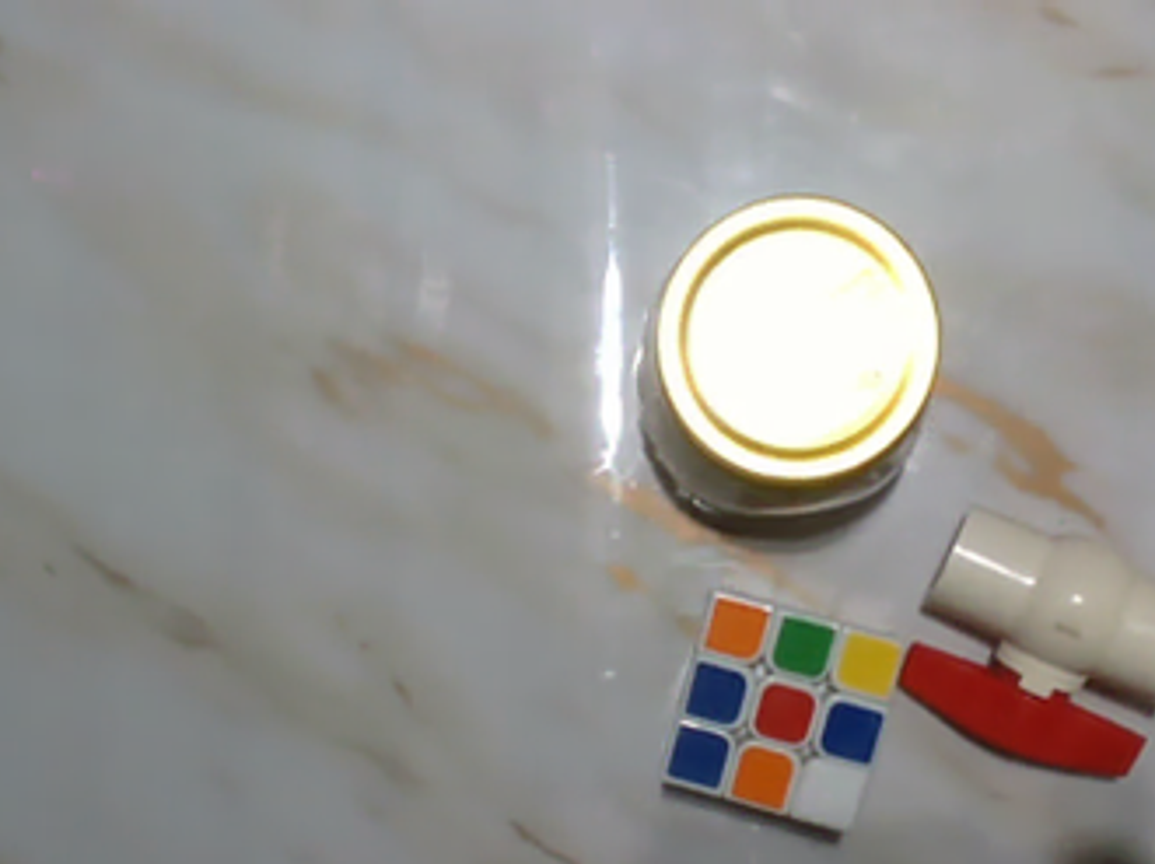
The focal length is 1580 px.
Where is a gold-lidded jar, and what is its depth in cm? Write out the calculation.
Pixel: (792, 330)
Edges: (791, 197), (791, 522)
Size in pixels = 522 - 197 = 325 px
Physical size ≈ 8.8 cm
Distance = focal length × physical size / size in pixels = 1580 × 8.8 / 325 = 42.8 cm
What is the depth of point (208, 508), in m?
0.483
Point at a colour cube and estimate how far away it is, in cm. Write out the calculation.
Pixel: (792, 676)
Edges: (688, 685), (877, 738)
Size in pixels = √((877 - 688)² + (738 - 685)²) = 196 px
Physical size ≈ 5.3 cm
Distance = focal length × physical size / size in pixels = 1580 × 5.3 / 196 = 42.7 cm
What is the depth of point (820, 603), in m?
0.480
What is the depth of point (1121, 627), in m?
0.444
